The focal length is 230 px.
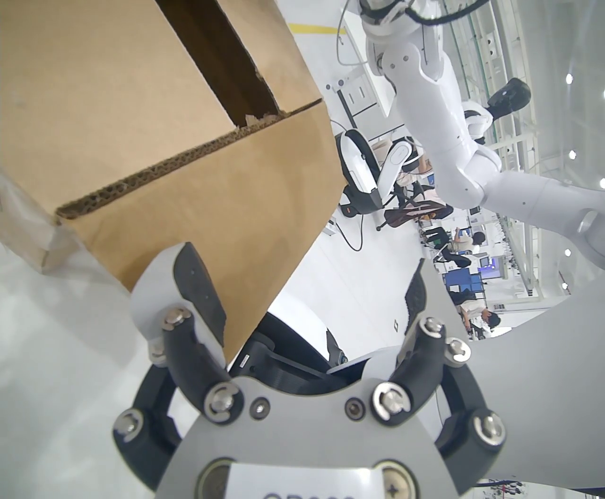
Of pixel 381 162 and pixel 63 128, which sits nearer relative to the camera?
pixel 63 128

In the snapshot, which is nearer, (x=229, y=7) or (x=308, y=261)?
(x=229, y=7)

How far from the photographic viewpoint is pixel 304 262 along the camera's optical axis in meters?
1.548

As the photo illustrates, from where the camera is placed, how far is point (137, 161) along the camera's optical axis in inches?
3.84

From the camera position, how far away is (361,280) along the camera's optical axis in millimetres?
2208

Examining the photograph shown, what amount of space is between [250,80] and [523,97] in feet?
6.576

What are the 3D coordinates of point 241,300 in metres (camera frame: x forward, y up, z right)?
(0.145, -0.033, -0.043)

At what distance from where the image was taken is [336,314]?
175.3cm

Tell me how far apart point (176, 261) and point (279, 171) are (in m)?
0.118

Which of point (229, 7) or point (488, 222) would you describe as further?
point (488, 222)

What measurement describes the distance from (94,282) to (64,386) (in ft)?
0.289

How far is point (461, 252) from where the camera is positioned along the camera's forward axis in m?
4.495

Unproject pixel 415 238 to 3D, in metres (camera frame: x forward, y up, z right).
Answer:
(4.289, 0.212, 2.035)

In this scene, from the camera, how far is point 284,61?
220 millimetres

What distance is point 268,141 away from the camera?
17.3 centimetres

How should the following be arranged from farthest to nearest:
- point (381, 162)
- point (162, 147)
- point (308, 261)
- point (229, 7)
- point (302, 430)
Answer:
1. point (381, 162)
2. point (308, 261)
3. point (229, 7)
4. point (162, 147)
5. point (302, 430)

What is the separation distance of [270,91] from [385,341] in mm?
2632

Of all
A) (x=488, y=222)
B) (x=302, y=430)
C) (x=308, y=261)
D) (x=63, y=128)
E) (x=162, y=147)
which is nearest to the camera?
(x=302, y=430)

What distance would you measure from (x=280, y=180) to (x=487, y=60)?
23.737ft

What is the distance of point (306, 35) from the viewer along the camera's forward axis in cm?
224.5

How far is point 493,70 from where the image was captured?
15.198 feet

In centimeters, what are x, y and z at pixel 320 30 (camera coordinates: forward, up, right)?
(257.7, 264.3, 14.2)

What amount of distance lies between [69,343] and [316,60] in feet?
9.828
